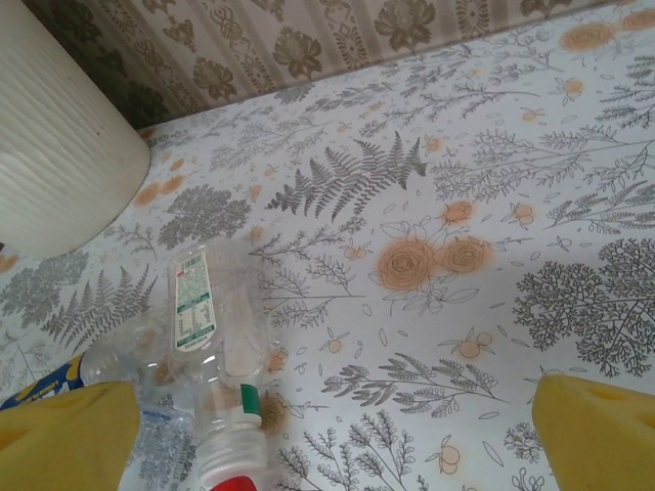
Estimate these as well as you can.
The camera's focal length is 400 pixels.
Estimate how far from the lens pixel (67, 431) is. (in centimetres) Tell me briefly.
In this image, the depth of pixel (67, 431) is roughly 7.1 centimetres.
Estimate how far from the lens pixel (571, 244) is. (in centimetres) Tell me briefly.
In this image, the depth of pixel (571, 244) is roughly 25.0 centimetres.
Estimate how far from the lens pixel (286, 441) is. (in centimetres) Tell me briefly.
In this image, the depth of pixel (286, 441) is roughly 25.3 centimetres.
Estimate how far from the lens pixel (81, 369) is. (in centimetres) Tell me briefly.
In this image, the depth of pixel (81, 369) is roughly 27.9 centimetres.
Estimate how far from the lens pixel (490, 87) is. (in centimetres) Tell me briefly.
In this image, the depth of pixel (490, 87) is roughly 36.2 centimetres.
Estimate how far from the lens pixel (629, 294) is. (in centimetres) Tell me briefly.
In this image, the depth of pixel (629, 294) is roughly 22.1 centimetres.
